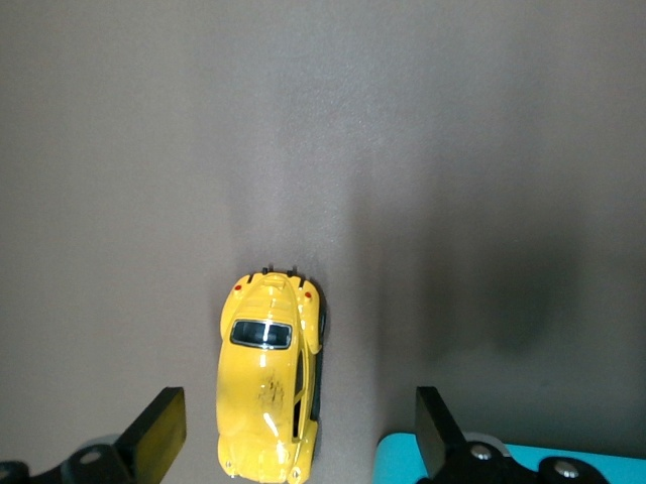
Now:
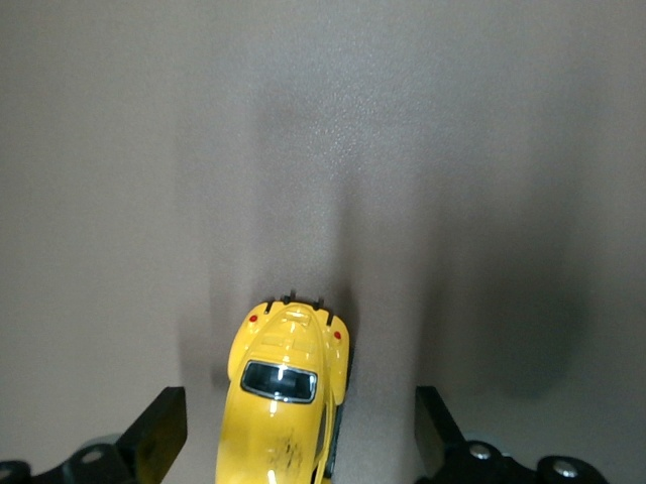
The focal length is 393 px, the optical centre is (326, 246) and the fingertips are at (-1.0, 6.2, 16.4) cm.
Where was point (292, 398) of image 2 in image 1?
[271, 345]
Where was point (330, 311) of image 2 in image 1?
[302, 276]
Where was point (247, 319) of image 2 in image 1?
[233, 288]
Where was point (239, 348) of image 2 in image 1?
[228, 311]
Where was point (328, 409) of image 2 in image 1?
[304, 355]
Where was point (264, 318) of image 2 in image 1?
[247, 286]
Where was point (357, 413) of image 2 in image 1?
[335, 362]
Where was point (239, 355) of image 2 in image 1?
[228, 317]
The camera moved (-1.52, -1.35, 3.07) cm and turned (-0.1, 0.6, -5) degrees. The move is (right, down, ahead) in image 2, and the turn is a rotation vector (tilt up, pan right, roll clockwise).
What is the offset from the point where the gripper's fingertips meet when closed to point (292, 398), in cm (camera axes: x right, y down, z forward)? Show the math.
In image 1: (271, 345)
Lens distortion: small
Without the rotation = (271, 345) rotated by (0.1, -0.6, 5) degrees = (258, 339)
Shift in y = 339 − 398 = -59 px
Pixels from centre = 339 − 246 = 93 px
Depth = (focal length × move down − pixels from centre × move ahead) ÷ shift = (393 × (-1.35) − 93 × 3.07) ÷ (-59) = (-530.55 − 285.51) ÷ (-59) = -816.06 ÷ (-59) = 13.8 cm
Right of the camera = (x − centre x) × depth ÷ focal length = (292 − 326) × 13.8 ÷ 393 = -1.2 cm
Down from the camera = (y − centre y) × depth ÷ focal length = (398 − 246) × 13.8 ÷ 393 = 5.3 cm
From the fingertips = (right, down, depth) − fingertips = (-1.2, 5.3, 13.8) − (-1.0, 6.2, 16.4) = (-0.2, -0.9, -2.6) cm
Would the fingertips close on that exact spot? maybe
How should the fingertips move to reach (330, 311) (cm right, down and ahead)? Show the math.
In image 1: (302, 276)
Lens distortion: small
Without the rotation = (302, 276) rotated by (0.1, -0.6, 5) degrees = (295, 273)
Shift in y = 273 − 311 = -38 px
Pixels from centre = 273 − 246 = 27 px
Depth = (focal length × move down − pixels from centre × move ahead) ÷ shift = (393 × (-1.35) − 27 × 3.07) ÷ (-38) = (-530.55 − 82.89) ÷ (-38) = -613.44 ÷ (-38) = 16.1 cm
Right of the camera = (x − centre x) × depth ÷ focal length = (330 − 326) × 16.1 ÷ 393 = 0.2 cm
Down from the camera = (y − centre y) × depth ÷ focal length = (311 − 246) × 16.1 ÷ 393 = 2.7 cm
From the fingertips = (right, down, depth) − fingertips = (0.2, 2.7, 16.1) − (-1.0, 6.2, 16.4) = (1.2, -3.5, -0.3) cm
Would the fingertips close on that exact spot? no
